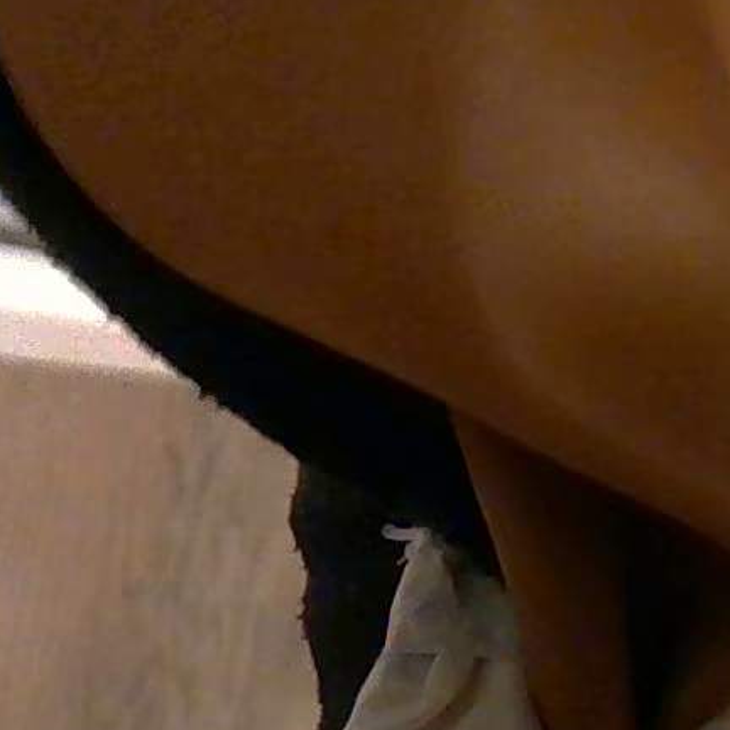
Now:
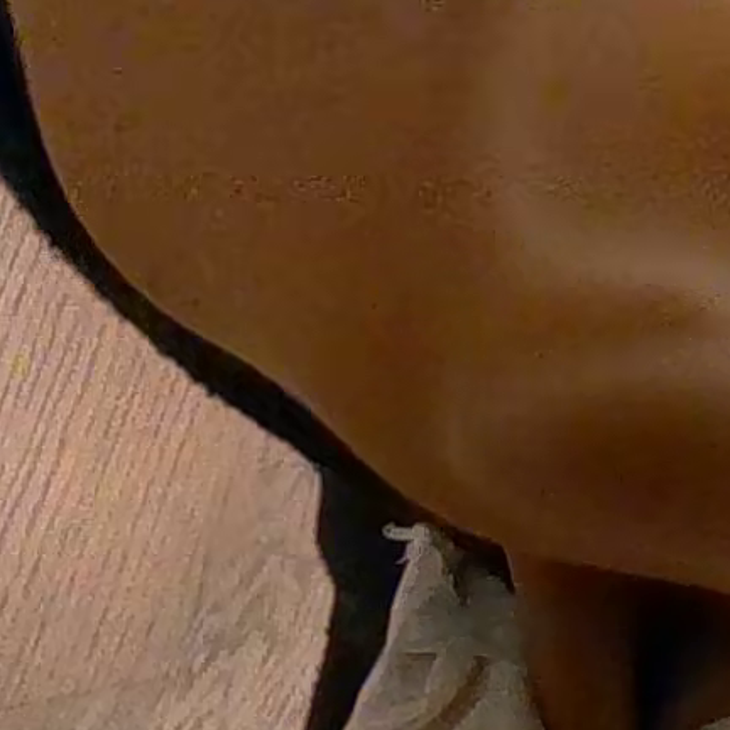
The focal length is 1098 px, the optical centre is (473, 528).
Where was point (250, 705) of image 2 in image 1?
out of view
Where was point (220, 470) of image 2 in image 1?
[84, 598]
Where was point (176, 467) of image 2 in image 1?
[43, 598]
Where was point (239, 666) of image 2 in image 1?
out of view
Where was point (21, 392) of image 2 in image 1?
out of view
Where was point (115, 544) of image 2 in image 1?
out of view
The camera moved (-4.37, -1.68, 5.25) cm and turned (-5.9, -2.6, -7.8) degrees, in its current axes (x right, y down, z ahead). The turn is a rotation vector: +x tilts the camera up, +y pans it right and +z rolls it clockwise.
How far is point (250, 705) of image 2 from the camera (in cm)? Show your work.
In image 1: out of view, so can't triangulate
Depth ≈ 50.2 cm
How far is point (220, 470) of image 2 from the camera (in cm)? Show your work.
In image 1: (84, 598)
Lens distortion: small
Without the rotation = (84, 598) rotated by (5.9, 2.6, 7.8) degrees = (141, 436)
Shift in x = 141 − 220 = -79 px
Pixels from centre = 141 − 473 = -332 px
Depth = (focal length × move right − pixels from centre × move ahead) ÷ shift = (1098 × (-4.37) − (-332) × 5.25) ÷ (-79) = (-4798.26 − (-1743)) ÷ (-79) = -3055.26 ÷ (-79) = 38.7 cm
